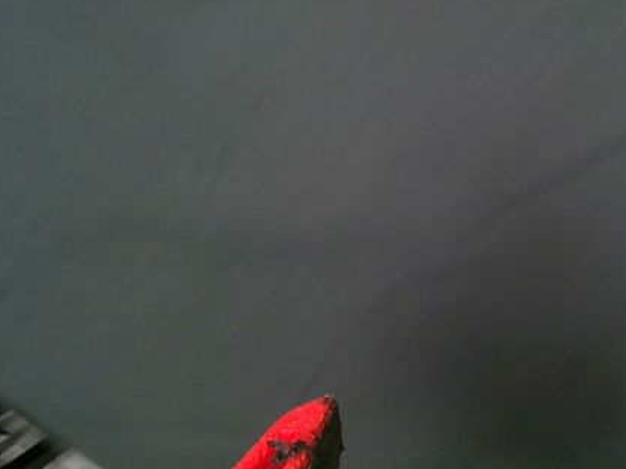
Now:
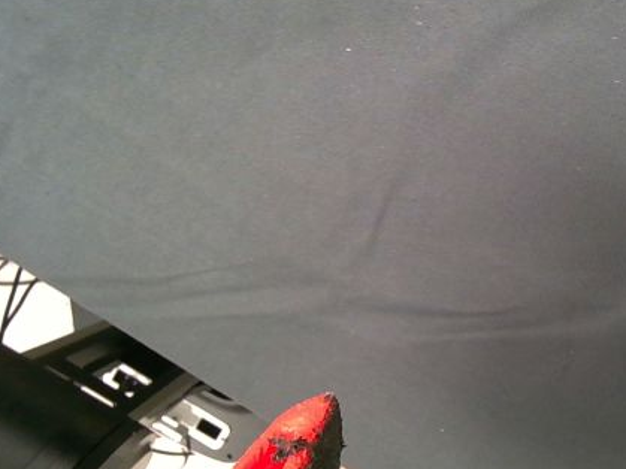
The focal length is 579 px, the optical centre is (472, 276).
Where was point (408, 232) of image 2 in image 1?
hidden
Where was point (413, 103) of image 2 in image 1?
[324, 363]
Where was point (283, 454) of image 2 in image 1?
on the gripper
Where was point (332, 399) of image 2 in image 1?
on the gripper
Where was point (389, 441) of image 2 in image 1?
out of view
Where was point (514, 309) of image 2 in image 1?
out of view
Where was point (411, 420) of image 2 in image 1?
out of view
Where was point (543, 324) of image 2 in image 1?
out of view
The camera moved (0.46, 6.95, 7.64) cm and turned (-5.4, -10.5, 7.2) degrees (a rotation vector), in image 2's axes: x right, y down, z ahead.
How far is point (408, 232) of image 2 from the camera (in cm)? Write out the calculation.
In image 1: hidden, so can't triangulate
Depth ≈ 18.7 cm
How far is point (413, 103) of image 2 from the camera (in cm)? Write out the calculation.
In image 1: (324, 363)
Lens distortion: small
With the camera's turn undone = (324, 363) rotated by (5.4, 10.5, -7.2) degrees = (442, 317)
Disparity in y = 317 - 103 = 214 px
Pixels from centre = 317 - 276 = 41 px
Depth = (focal length · move down - pixels from centre · move ahead) / disparity = (579 · 6.95 - 41 · 7.64) / 214 = (4024.05 - 313.24) / 214 = 3710.81 / 214 = 17.3 cm
